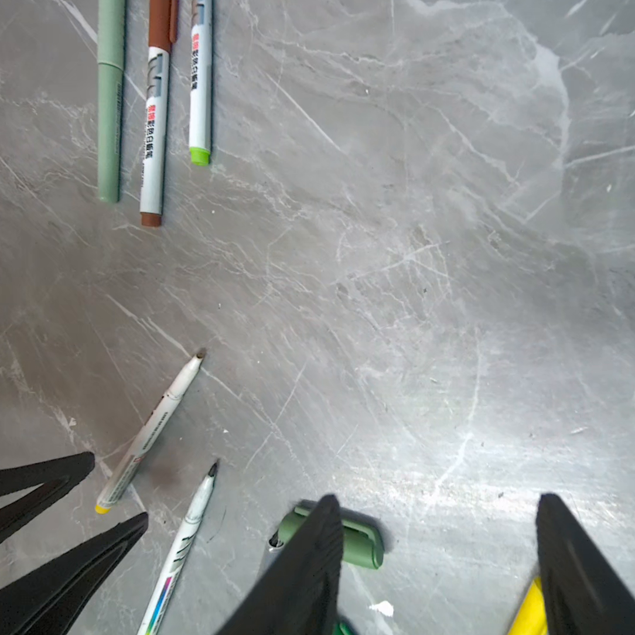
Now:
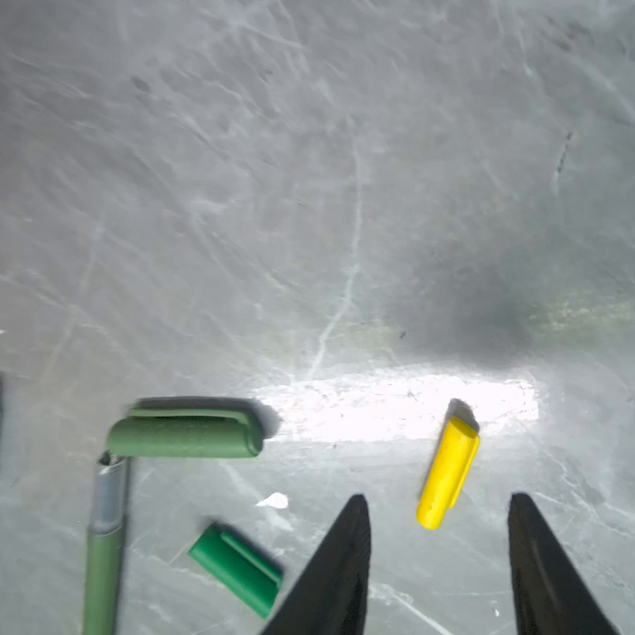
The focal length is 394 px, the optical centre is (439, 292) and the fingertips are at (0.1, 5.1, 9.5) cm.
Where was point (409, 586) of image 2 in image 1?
out of view
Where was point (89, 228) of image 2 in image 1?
[294, 374]
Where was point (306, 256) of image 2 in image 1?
[433, 419]
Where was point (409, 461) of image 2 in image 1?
[496, 606]
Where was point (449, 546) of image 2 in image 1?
out of view
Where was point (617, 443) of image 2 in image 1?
out of view
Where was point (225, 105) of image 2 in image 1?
[393, 307]
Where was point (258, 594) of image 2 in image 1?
out of view
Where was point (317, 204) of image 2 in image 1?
[446, 383]
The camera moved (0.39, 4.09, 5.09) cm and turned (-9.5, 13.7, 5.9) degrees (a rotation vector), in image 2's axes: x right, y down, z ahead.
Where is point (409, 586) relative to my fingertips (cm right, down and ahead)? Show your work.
Same point in image 1: out of view, so can't triangulate
Estimated depth ≈ 17.1 cm
Right of the camera ≈ -1.3 cm
Down from the camera ≈ 11.9 cm
From the fingertips = (right, down, depth) - fingertips = (-1.3, 11.9, 17.1) - (0.1, 5.1, 9.5) = (-1.4, 6.8, 7.6) cm
Between the fingers? no
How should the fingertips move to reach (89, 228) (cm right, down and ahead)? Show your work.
Same point in image 1: (294, 374)
Lens distortion: small, but non-square pixels can throw off triangulation
Estimated depth ≈ 14.9 cm
Right of the camera ≈ -13.2 cm
Down from the camera ≈ -2.2 cm
From the fingertips = (right, down, depth) - fingertips = (-13.2, -2.2, 14.9) - (0.1, 5.1, 9.5) = (-13.3, -7.3, 5.4) cm
Between the fingers? no
